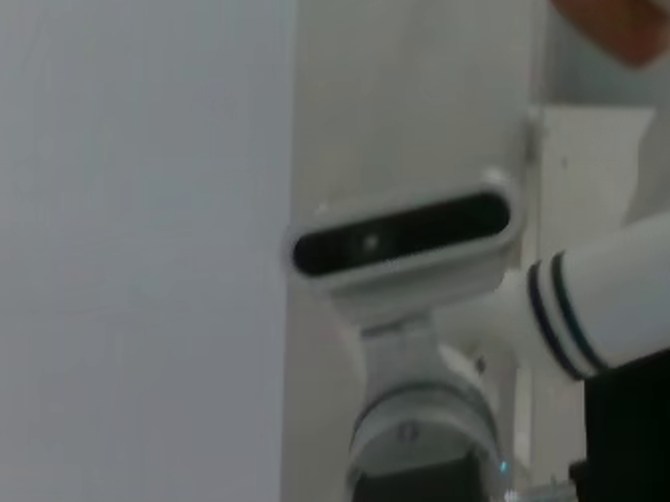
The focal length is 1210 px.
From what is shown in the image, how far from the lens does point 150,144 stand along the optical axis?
834 mm

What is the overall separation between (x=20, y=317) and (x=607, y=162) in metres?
1.266

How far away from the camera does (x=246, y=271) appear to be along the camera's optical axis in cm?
86.0

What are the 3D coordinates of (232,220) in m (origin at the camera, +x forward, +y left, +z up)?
(0.854, 0.072, 0.022)

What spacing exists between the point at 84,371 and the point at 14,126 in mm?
176

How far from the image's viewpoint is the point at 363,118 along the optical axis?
6.022ft

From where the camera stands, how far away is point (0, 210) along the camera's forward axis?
2.686ft

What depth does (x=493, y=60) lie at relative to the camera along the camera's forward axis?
1.863 m

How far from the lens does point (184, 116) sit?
2.742 ft

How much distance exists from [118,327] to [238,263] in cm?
9.4

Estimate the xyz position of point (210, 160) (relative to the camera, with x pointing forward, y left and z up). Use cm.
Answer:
(84.4, 8.7, 6.3)

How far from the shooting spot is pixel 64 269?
83.2 centimetres

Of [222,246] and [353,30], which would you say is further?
[353,30]

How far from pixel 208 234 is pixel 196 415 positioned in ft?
0.423

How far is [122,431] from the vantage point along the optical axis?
85.4cm

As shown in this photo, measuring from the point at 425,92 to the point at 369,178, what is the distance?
6.18 inches

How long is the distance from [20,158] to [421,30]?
1.111m

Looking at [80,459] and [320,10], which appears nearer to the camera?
[80,459]

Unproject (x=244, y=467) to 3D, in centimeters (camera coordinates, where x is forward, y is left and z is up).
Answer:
(87.4, 6.5, -15.4)

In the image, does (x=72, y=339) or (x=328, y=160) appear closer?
(x=72, y=339)

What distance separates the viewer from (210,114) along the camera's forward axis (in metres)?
0.839
